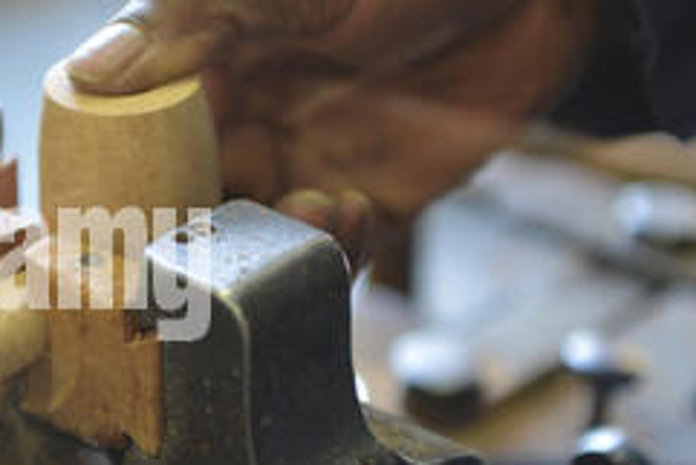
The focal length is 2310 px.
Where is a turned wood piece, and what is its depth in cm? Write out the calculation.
Position in the image: (128, 151)
Edges: (41, 145), (215, 157)
Apparent span = √((215 - 41)² + (157 - 145)²) = 174 px
Real span ≈ 3.3 cm
Distance = focal length × real span / apparent span = 2310 × 3.3 / 174 = 43.8 cm
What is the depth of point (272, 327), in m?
0.406
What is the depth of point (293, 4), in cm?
52.3
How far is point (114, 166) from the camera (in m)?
0.438
